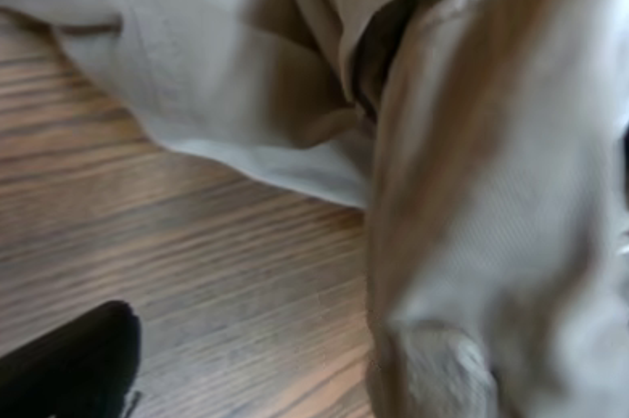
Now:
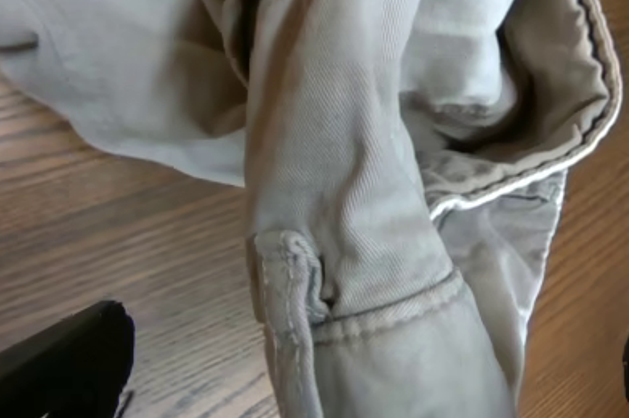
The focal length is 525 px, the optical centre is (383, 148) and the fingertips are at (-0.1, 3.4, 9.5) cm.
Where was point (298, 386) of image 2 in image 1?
out of view
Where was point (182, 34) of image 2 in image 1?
[257, 19]
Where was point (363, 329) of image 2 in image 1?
out of view
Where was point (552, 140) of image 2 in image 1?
out of view
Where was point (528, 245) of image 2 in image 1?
out of view
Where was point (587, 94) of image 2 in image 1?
out of view
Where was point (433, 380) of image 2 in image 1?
out of view
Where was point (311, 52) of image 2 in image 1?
[529, 108]
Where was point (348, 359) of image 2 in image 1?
out of view
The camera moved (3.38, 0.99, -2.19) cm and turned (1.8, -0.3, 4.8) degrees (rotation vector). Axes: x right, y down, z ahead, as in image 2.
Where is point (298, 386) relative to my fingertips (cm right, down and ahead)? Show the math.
Same point in image 1: out of view, so can't triangulate
Depth ~ 9.7 cm
Right of the camera = (x - centre x) * depth / focal length = (298 - 383) * 9.7 / 525 = -1.6 cm
Down from the camera = (y - centre y) * depth / focal length = (386 - 148) * 9.7 / 525 = 4.4 cm
Offset = (right, down, depth) - fingertips = (-1.6, 4.4, 9.7) - (-0.1, 3.4, 9.5) = (-1.5, 1.0, 0.2) cm
Between the fingers? maybe
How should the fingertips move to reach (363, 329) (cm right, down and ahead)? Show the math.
Same point in image 1: out of view, so can't triangulate
Depth ~ 9.6 cm
Right of the camera = (x - centre x) * depth / focal length = (363 - 383) * 9.6 / 525 = -0.4 cm
Down from the camera = (y - centre y) * depth / focal length = (329 - 148) * 9.6 / 525 = 3.3 cm
Offset = (right, down, depth) - fingertips = (-0.4, 3.3, 9.6) - (-0.1, 3.4, 9.5) = (-0.3, -0.1, 0.1) cm
Between the fingers? yes
